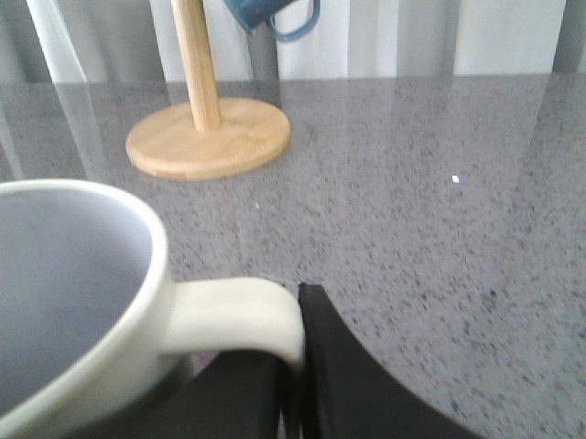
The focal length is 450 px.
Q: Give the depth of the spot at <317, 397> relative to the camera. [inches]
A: ~3 in
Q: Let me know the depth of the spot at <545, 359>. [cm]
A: ~18 cm
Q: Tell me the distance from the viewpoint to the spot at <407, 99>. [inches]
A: ~16 in
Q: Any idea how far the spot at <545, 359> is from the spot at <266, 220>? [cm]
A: ~16 cm
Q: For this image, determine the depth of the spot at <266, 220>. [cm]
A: ~27 cm
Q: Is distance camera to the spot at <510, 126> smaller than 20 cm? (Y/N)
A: N
